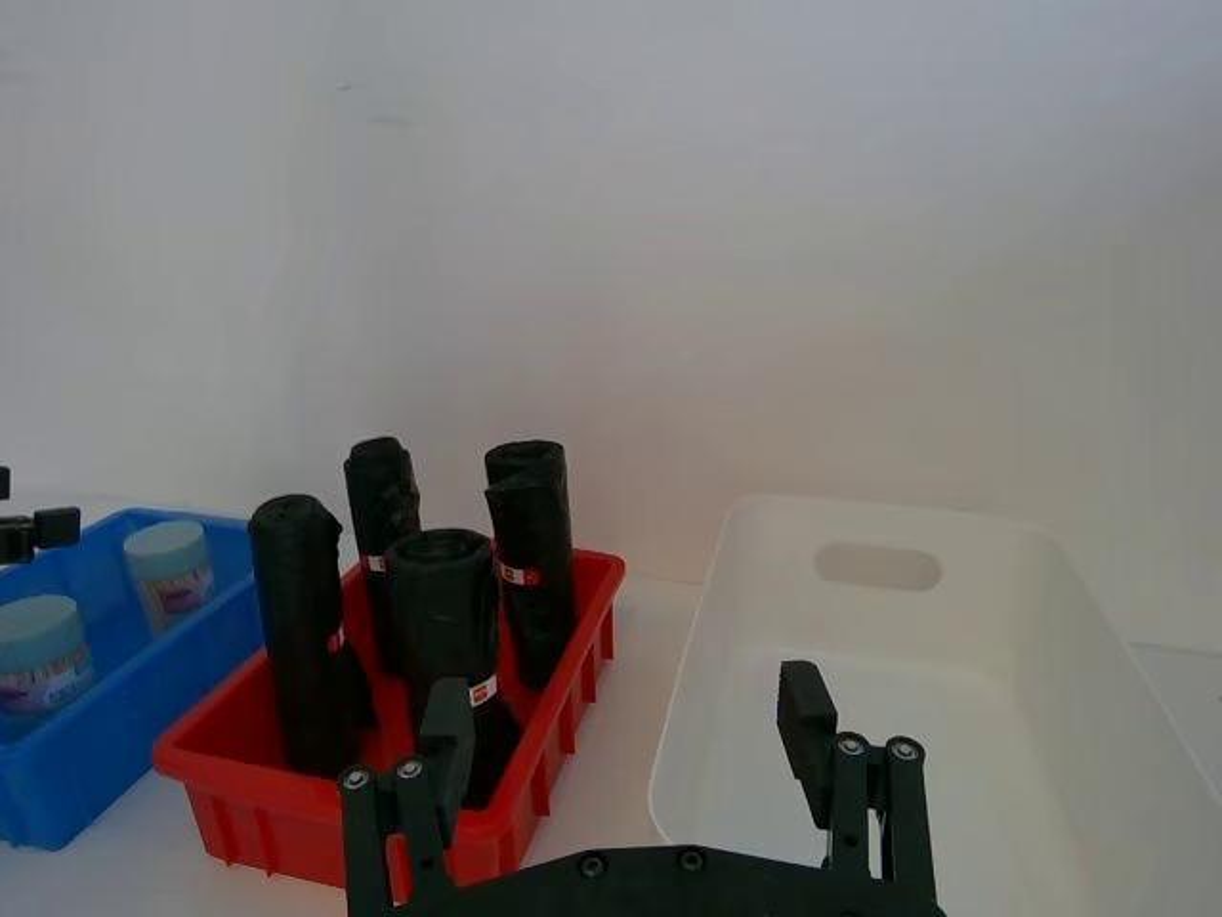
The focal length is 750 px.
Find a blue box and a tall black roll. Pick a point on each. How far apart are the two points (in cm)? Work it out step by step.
Blue box: pixel (69, 763), depth ~ 37.2 cm
Tall black roll: pixel (443, 581), depth ~ 32.3 cm
Gap across the image ~ 22.1 cm
Depth gap = 37.2 - 32.3 = 4.9 cm
Straight-line distance = sqrt(gap across the image**2 + depth gap**2) = sqrt(22.1**2 + 4.9**2) = 22.6 cm
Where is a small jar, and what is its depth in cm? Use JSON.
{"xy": [167, 558], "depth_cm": 50.1}
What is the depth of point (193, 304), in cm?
65.1
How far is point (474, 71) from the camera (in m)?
0.514
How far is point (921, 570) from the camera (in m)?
0.480
